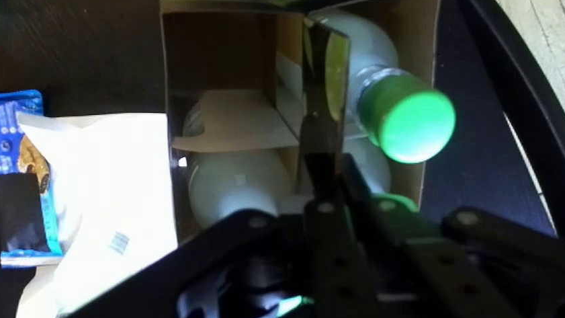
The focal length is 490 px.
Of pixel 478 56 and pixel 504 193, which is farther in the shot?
pixel 504 193

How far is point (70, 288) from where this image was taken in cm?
26.2

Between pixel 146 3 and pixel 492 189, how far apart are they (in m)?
0.309

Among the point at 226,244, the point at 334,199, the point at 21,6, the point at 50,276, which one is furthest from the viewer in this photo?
the point at 50,276

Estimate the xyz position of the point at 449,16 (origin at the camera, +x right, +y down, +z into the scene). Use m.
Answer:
(0.124, -0.107, 0.373)

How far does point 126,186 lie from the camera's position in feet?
1.207

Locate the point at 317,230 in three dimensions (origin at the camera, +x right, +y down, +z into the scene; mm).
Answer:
(8, 17, 118)

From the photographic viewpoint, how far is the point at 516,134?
45.8 centimetres

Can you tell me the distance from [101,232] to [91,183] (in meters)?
0.063

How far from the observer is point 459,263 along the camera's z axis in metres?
0.102

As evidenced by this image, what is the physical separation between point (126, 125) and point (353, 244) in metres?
0.286

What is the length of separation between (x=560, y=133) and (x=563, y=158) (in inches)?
0.88

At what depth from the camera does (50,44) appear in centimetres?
34.1

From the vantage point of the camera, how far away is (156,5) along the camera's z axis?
34.4 cm

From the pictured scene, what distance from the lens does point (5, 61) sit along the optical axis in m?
0.340

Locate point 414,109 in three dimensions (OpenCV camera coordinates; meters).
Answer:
(0.039, -0.015, 0.152)

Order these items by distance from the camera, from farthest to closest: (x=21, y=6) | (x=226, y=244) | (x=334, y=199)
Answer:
(x=21, y=6)
(x=334, y=199)
(x=226, y=244)

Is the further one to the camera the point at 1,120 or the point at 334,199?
the point at 1,120

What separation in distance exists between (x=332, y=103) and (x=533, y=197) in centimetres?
32.4

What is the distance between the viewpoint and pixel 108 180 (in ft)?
1.193

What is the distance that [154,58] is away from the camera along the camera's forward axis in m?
0.354

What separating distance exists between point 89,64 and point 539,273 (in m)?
0.321
